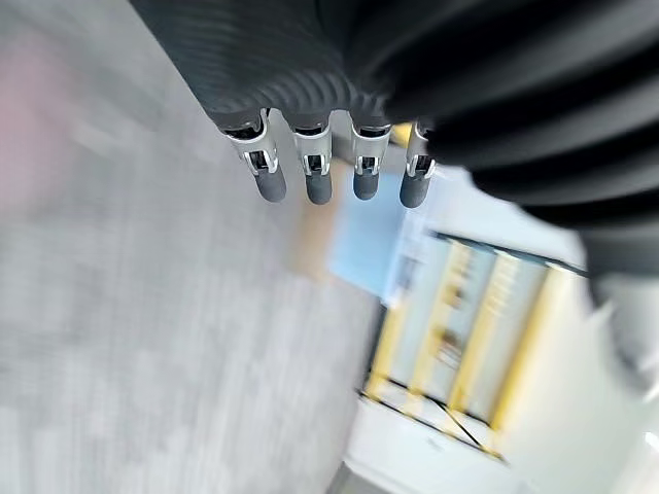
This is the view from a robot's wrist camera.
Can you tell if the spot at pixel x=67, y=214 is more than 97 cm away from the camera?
No.

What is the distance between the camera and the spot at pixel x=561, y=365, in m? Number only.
2.494

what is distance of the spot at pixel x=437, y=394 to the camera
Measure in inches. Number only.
112.0

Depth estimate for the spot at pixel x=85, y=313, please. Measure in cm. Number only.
59.1

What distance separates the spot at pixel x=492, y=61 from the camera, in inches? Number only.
2.4

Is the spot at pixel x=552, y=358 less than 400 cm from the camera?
Yes.

